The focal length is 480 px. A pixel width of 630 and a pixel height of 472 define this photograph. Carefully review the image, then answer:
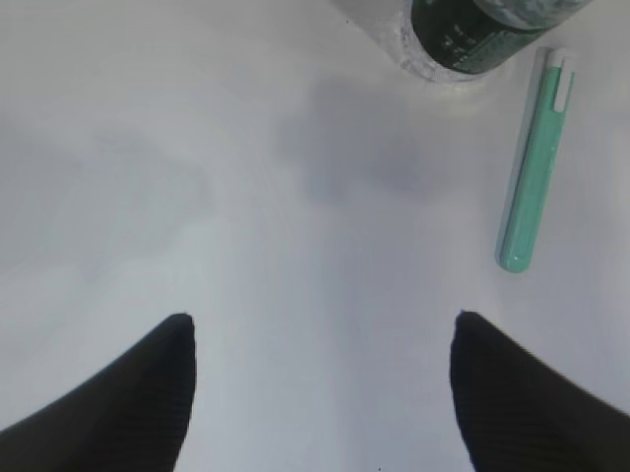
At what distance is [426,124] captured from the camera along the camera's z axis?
272 mm

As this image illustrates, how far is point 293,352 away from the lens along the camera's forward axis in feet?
0.866

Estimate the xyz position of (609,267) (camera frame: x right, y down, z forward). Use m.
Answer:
(0.172, 0.028, 0.285)

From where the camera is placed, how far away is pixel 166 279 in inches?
10.08

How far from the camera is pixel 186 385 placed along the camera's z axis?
112 millimetres

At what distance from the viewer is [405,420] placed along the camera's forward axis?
0.271m

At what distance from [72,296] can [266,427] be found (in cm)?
12.3

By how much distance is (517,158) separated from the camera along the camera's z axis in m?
0.278

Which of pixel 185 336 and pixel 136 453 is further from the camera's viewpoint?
pixel 185 336

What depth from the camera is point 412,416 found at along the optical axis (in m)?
0.272

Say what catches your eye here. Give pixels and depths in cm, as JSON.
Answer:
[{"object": "green pen", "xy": [535, 162], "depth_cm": 27.0}]

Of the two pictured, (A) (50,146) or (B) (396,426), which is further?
(B) (396,426)

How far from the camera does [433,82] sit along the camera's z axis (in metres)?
0.271

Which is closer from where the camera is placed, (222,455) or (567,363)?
(222,455)

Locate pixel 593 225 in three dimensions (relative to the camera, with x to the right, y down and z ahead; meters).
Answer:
(0.161, 0.003, 0.283)

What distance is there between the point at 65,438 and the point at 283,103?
216 millimetres

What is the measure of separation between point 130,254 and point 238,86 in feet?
0.346

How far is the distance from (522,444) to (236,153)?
206 mm
